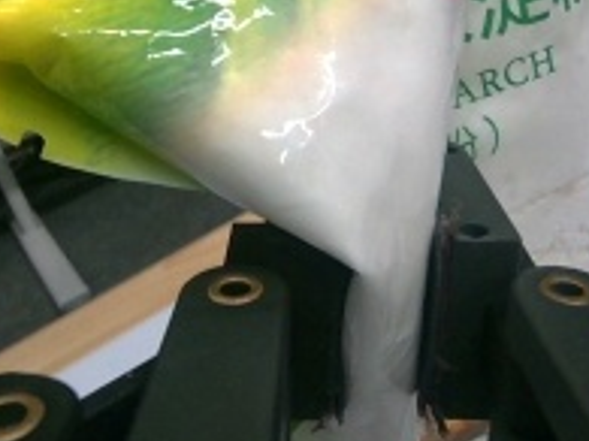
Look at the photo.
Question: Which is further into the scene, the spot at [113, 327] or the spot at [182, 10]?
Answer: The spot at [113, 327]

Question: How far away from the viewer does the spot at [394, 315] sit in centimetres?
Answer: Approx. 8.0 centimetres

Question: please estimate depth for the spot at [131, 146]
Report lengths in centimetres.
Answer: Approx. 7.7 centimetres

